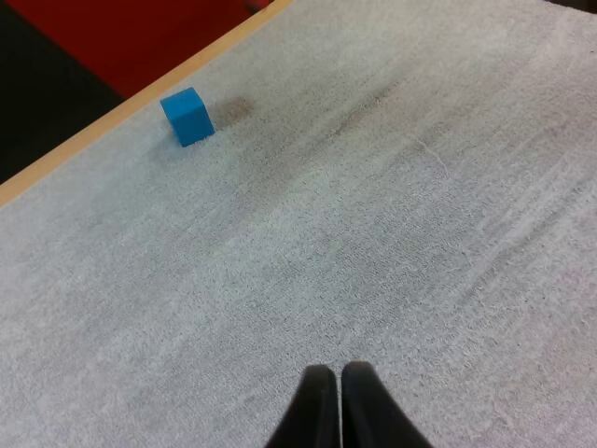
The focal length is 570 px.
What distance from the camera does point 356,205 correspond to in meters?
0.52

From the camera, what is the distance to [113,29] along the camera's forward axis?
0.94 meters

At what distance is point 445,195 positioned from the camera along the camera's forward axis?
1.662ft

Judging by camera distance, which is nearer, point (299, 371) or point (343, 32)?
point (299, 371)

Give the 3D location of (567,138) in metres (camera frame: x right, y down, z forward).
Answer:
(0.237, -0.088, 0.527)

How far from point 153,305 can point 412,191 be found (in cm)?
24.8

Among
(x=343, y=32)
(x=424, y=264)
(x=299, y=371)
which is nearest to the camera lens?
(x=299, y=371)

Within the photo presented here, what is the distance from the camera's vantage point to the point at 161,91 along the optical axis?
0.68 m

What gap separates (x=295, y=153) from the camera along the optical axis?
572 mm

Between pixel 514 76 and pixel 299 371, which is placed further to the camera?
pixel 514 76

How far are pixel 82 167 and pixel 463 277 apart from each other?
413mm

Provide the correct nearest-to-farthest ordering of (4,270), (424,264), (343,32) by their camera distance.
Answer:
(424,264), (4,270), (343,32)

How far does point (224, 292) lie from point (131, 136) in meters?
0.25

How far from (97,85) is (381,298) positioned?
0.73m

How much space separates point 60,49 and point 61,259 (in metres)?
0.50

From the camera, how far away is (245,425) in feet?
1.32

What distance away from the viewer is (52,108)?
0.92 m

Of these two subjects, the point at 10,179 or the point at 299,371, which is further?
the point at 10,179

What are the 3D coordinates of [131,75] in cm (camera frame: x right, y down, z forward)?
(-31.2, -27.9, 100.1)

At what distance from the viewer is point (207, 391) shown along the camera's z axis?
1.390 feet

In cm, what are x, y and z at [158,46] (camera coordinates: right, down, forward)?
(-26.8, -33.2, 100.9)

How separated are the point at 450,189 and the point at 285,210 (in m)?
0.15

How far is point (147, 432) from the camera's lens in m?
0.41
